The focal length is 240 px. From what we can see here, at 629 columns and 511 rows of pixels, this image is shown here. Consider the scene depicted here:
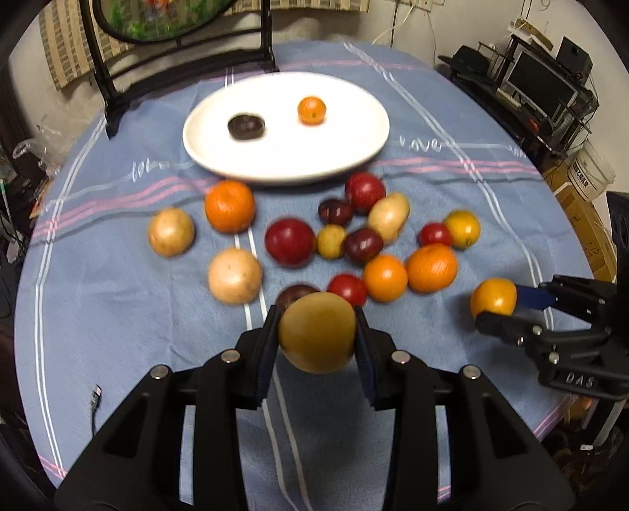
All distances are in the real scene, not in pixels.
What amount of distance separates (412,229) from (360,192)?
0.066 meters

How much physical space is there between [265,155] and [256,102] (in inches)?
4.94

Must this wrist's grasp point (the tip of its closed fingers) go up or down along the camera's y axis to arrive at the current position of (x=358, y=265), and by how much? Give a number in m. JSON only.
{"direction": "up", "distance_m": 0.021}

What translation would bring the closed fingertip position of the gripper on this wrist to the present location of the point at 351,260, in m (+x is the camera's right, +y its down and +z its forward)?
(0.028, -0.026, 0.049)

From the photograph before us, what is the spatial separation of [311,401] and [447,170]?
0.972ft

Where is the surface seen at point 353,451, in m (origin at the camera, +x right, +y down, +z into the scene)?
(0.028, 0.146, 0.126)

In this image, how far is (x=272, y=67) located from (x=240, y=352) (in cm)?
47.2

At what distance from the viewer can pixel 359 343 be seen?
0.094m

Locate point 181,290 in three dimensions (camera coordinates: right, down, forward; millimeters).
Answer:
(-112, 35, 180)

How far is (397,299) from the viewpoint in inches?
7.44

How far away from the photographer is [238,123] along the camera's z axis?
248mm

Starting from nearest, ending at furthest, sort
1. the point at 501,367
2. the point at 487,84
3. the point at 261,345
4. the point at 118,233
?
the point at 261,345, the point at 501,367, the point at 118,233, the point at 487,84

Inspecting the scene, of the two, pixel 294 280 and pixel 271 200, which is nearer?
pixel 294 280

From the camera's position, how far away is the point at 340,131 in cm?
28.0

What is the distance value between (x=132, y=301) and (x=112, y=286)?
35 millimetres

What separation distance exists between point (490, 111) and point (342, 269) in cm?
112.0

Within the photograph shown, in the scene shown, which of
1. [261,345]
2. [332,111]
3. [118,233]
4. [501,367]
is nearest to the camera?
[261,345]

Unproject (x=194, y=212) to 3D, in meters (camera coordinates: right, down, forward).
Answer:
(-0.118, -0.036, 0.216)

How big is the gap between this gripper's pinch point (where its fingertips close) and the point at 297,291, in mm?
32

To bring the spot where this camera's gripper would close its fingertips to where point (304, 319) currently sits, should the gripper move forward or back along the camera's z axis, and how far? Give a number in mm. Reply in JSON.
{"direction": "back", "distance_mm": 32}

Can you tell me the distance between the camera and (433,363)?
0.526 feet

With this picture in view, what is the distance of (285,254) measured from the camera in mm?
178

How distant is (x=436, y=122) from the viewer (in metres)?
0.315

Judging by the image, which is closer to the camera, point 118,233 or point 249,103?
point 118,233

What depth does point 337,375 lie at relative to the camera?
0.158 metres

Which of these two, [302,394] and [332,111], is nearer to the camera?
[302,394]

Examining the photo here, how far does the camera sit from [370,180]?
0.681ft
